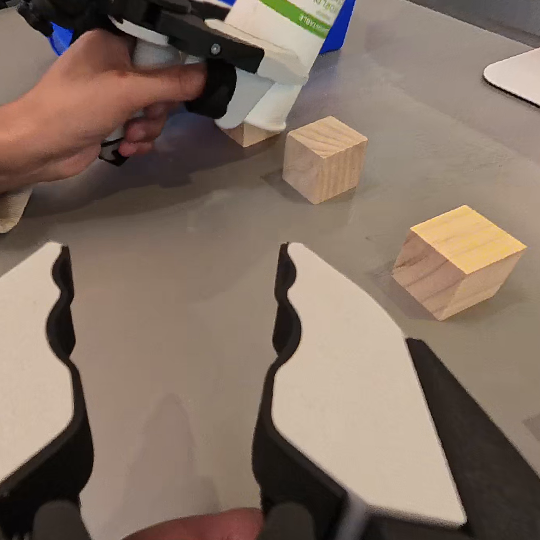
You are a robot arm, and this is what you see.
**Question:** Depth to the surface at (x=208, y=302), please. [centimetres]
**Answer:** 26.2 cm.

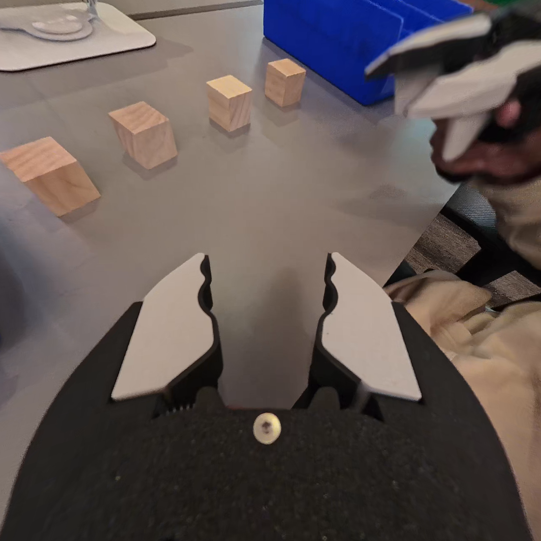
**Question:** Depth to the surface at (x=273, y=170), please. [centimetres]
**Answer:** 26.7 cm.

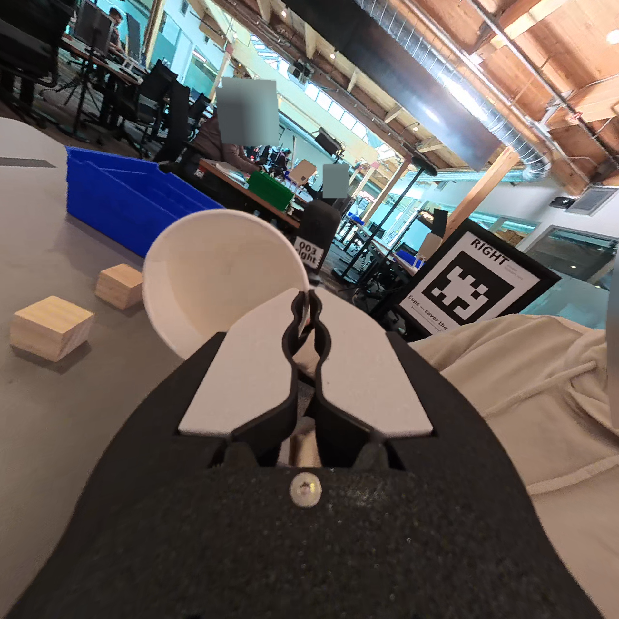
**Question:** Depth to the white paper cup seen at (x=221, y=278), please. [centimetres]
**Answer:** 15.7 cm.

